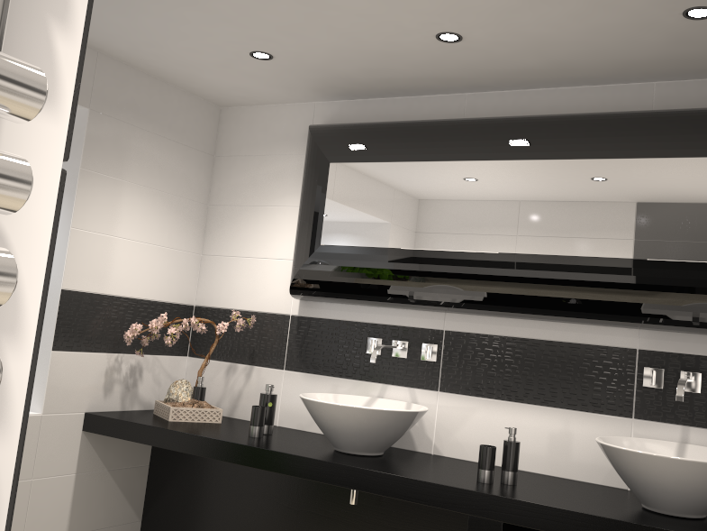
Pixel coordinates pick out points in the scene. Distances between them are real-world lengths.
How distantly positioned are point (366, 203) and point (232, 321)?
100cm

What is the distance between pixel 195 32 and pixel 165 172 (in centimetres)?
101

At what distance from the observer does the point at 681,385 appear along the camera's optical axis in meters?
2.90

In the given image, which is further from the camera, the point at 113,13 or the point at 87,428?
the point at 87,428

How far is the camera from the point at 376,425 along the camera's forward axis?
3237 millimetres

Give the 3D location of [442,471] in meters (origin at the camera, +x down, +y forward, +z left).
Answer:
(0.81, 3.17, -0.35)

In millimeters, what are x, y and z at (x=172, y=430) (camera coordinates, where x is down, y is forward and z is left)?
(717, 3529, 788)

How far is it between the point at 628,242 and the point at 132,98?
2.44m

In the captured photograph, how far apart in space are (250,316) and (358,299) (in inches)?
28.8

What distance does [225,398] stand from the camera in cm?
423

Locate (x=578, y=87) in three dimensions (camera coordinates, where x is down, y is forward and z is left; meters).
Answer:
(-0.78, 3.48, -1.00)

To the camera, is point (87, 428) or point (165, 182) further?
point (165, 182)

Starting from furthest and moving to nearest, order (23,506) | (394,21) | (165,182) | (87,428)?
(165,182)
(87,428)
(23,506)
(394,21)

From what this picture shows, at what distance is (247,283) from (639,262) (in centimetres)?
207

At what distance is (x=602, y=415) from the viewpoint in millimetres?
3259

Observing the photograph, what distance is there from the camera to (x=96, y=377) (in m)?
3.86

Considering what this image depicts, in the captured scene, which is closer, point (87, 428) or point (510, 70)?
point (510, 70)

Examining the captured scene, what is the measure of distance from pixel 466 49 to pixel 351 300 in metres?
1.29

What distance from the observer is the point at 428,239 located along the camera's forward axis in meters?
3.47

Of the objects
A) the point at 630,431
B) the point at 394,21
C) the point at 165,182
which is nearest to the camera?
the point at 394,21

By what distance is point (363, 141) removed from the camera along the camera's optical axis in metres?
3.72

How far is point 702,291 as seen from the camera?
2.90 metres

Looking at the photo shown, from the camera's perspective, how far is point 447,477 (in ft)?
9.96
